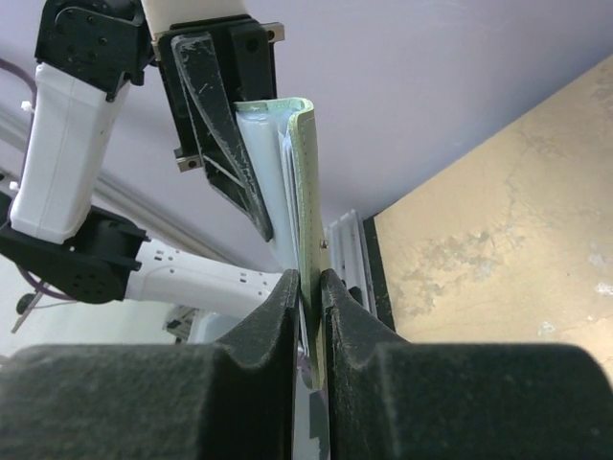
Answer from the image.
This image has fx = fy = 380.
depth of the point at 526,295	43 cm
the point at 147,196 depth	76 cm
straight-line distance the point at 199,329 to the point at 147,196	42 cm
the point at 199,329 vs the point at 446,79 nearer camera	the point at 446,79
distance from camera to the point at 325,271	14 cm
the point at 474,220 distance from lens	55 cm
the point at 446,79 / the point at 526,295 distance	36 cm
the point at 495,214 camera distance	53 cm
